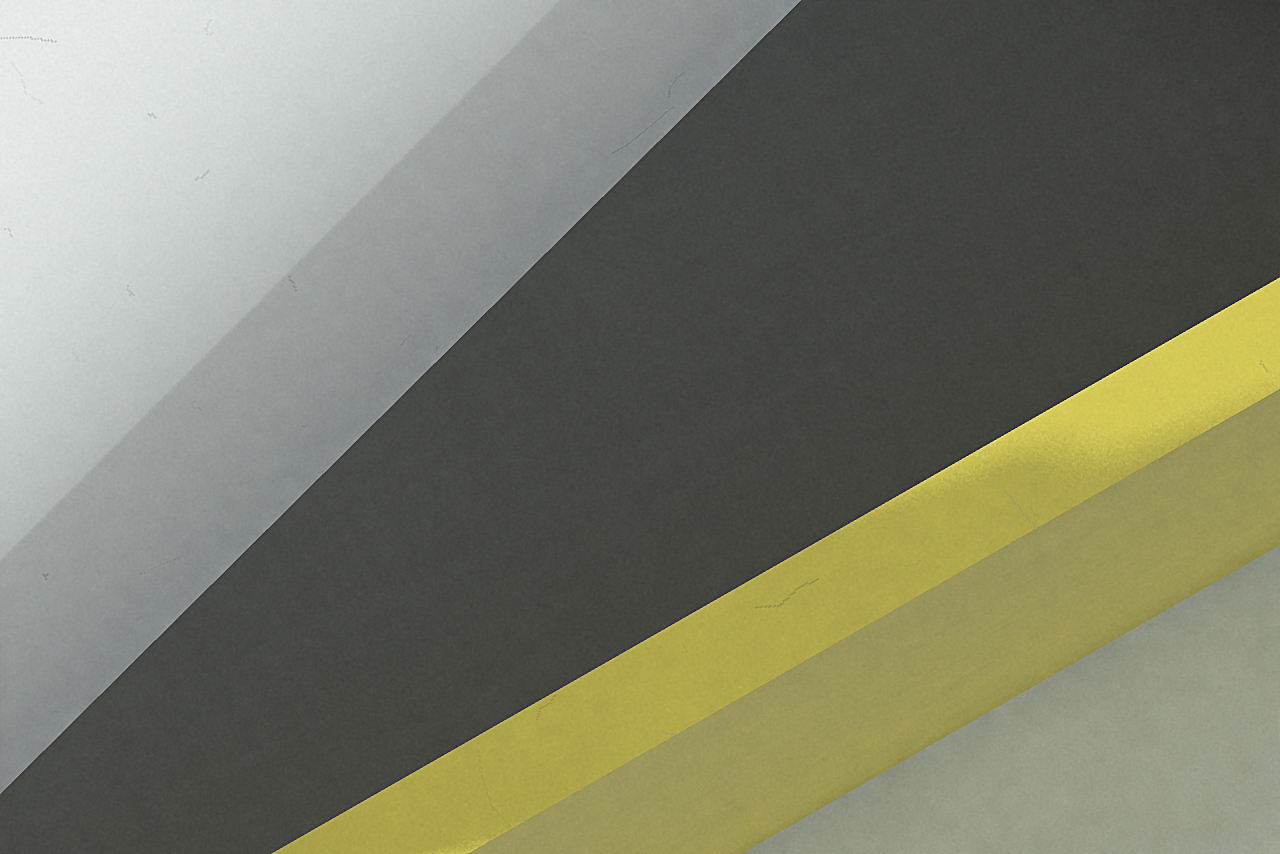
Of the two, the spot at pixel (598, 68) and the spot at pixel (570, 236), the farther is the spot at pixel (570, 236).
In this image, the depth of the spot at pixel (469, 58) is roughly 512 mm.
The range from the camera to the spot at pixel (224, 574) is 1005 mm.
In the comparison between the spot at pixel (1217, 485) and the spot at pixel (52, 363), the closer to the camera is the spot at pixel (52, 363).
The spot at pixel (469, 58) and the spot at pixel (224, 574) sit about 505 mm from each other.
The z-distance from the camera to the spot at pixel (657, 26) is 521 mm.
